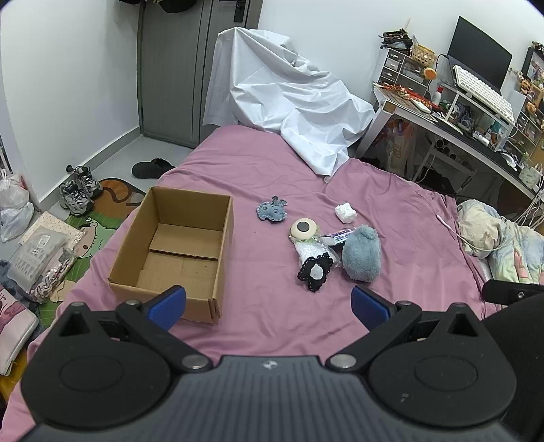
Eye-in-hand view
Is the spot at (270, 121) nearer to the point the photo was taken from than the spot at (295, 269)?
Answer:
No.
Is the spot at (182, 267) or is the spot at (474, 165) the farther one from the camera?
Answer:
spot at (474, 165)
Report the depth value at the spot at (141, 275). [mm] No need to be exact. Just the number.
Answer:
391
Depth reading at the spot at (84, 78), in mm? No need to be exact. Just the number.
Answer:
881
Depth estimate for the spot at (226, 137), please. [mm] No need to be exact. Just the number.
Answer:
741
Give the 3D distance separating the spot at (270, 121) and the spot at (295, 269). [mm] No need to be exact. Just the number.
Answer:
557
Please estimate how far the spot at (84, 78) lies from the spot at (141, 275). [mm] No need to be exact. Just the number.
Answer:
1239
